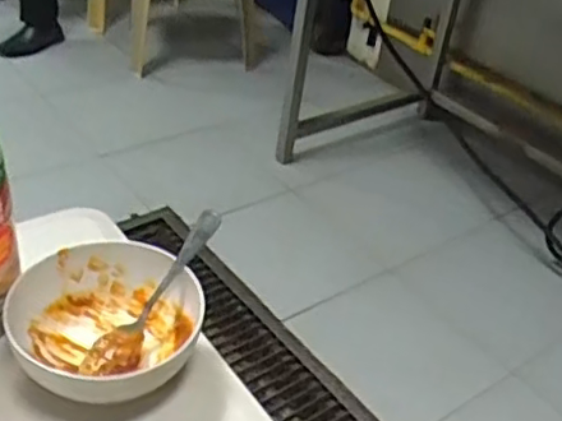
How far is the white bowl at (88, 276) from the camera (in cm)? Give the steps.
Edge pixels: (3, 322), (202, 322)
Actual size ≈ 17.1 cm
Size in pixels = 202 - 3 = 199 px
Focal length ≈ 770 px
Distance from the camera = focal length × actual size / size in pixels = 770 × 17.1 / 199 = 66.2 cm
